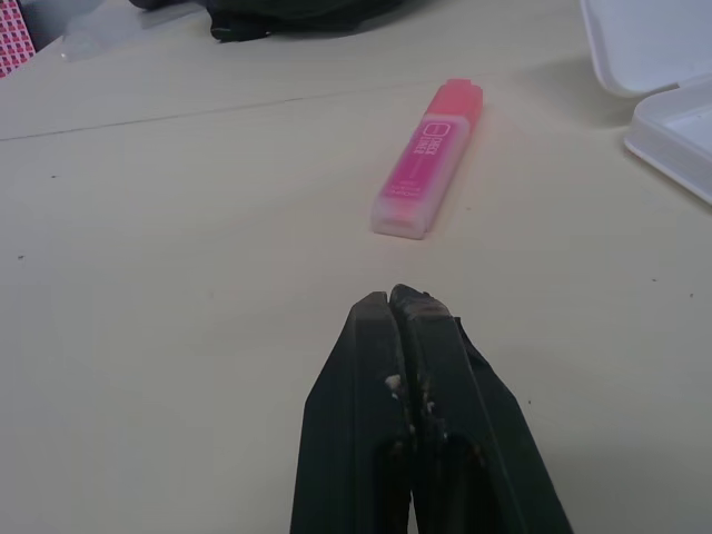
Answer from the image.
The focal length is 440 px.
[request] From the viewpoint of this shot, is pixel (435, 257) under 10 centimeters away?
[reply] No.
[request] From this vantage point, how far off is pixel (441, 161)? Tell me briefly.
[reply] Maybe 19.0 centimeters.
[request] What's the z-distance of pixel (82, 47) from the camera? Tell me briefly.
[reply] Somewhere near 43.8 centimeters.
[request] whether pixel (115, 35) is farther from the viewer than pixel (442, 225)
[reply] Yes.
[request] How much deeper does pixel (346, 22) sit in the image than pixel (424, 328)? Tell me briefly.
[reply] That's about 28.4 centimeters.
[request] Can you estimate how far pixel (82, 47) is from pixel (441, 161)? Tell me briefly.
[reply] It's about 43.7 centimeters.
